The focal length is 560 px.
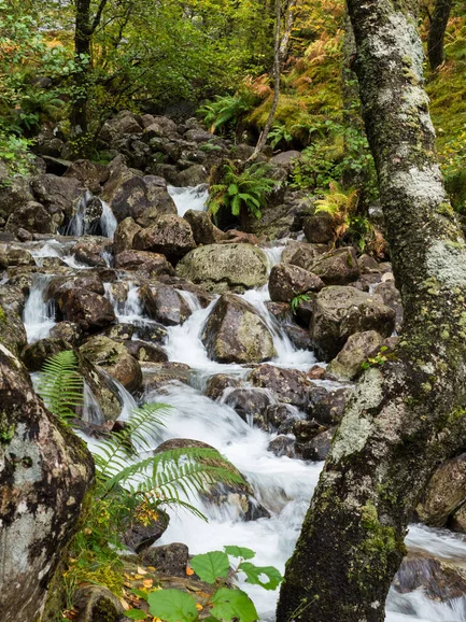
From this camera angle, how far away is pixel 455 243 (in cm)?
200

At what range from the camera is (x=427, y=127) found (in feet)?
7.08

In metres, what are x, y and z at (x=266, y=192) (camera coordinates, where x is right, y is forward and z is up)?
(0.87, 14.66, 3.12)

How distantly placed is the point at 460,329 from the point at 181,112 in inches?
881

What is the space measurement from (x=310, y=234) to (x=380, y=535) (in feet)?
37.3

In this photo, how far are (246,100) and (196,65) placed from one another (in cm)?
266

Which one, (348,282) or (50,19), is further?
(50,19)

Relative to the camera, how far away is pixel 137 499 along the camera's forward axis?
115 inches

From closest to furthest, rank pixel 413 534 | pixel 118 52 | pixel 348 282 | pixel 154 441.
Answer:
pixel 413 534
pixel 154 441
pixel 348 282
pixel 118 52

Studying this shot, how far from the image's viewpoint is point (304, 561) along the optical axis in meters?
1.83

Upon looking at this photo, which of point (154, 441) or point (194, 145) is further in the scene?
point (194, 145)

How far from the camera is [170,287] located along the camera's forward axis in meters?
10.3

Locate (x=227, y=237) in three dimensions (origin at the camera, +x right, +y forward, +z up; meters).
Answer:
(-0.13, 13.38, 1.77)

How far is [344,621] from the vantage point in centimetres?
175

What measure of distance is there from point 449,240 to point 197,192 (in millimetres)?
14136

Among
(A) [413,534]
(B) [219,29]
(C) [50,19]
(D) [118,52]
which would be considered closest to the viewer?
(A) [413,534]

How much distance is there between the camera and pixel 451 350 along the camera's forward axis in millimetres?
1844

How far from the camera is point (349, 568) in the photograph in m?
1.76

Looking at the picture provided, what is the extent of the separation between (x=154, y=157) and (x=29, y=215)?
5982mm

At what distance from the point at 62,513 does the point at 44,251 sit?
1085cm

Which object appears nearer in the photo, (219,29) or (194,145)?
(194,145)

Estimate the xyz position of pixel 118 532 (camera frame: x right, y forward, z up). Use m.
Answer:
(-0.56, 2.72, -1.08)

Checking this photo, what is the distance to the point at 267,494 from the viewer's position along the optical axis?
18.1 feet
